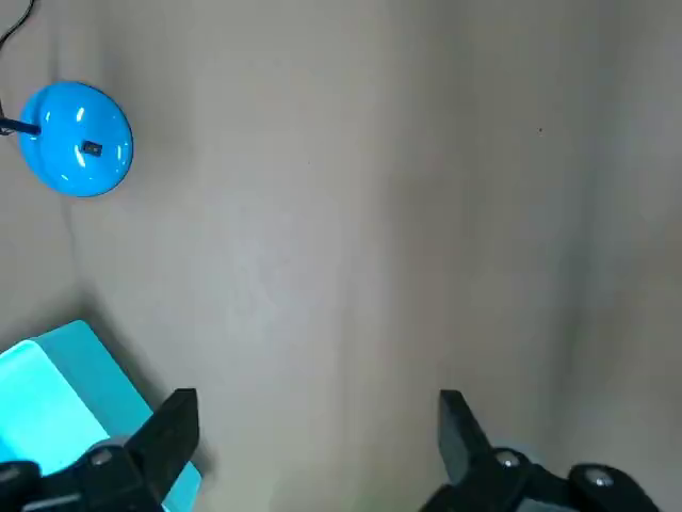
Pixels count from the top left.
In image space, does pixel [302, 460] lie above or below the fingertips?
Below
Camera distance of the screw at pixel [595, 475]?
About 8.9 cm
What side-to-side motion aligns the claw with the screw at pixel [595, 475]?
Right 6.4 cm
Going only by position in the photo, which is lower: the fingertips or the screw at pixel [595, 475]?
The screw at pixel [595, 475]
